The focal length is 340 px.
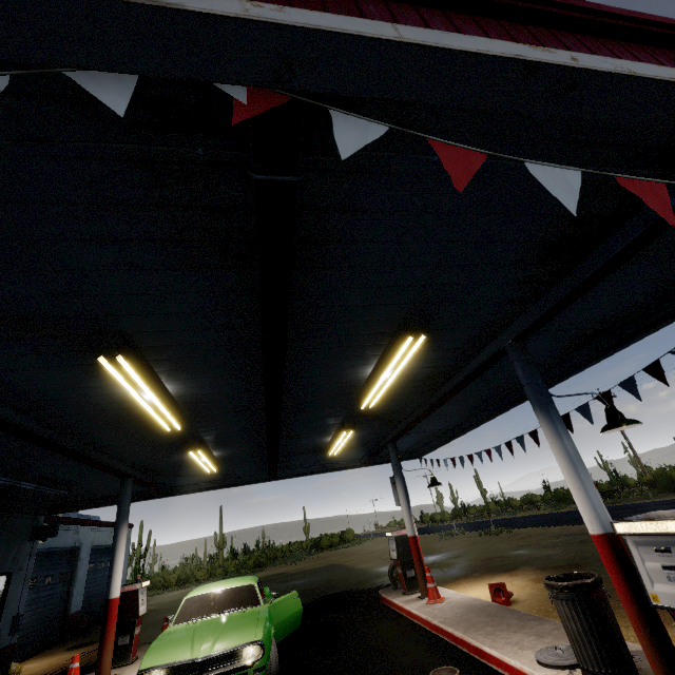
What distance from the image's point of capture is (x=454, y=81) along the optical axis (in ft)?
5.63

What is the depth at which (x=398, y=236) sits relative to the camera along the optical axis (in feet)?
9.95

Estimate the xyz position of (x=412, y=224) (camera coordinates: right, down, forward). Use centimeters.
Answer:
(65, -98, 293)

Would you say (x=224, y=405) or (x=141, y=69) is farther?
(x=224, y=405)

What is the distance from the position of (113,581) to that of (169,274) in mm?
8359

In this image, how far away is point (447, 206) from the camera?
2818mm

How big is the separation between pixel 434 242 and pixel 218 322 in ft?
7.87

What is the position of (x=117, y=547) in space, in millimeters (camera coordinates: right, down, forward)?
(-5131, 4910, 7875)

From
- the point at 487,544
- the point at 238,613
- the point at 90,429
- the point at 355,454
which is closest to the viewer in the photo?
the point at 90,429

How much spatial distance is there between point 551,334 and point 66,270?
21.1ft

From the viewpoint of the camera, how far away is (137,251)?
8.85ft

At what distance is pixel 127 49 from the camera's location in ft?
4.59

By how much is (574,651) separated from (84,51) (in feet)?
21.9

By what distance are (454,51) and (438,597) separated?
10054mm

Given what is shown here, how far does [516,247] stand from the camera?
344 cm

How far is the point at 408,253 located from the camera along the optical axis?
326cm

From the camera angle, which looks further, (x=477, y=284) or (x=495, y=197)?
(x=477, y=284)

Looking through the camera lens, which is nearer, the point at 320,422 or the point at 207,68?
the point at 207,68

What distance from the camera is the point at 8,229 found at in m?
2.35

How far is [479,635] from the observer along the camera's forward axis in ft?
18.3

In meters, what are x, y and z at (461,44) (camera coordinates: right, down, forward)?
(0.60, -1.42, 1.64)

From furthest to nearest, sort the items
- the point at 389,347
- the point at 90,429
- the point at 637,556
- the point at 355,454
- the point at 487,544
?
the point at 487,544, the point at 355,454, the point at 90,429, the point at 389,347, the point at 637,556

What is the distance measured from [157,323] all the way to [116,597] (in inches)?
303
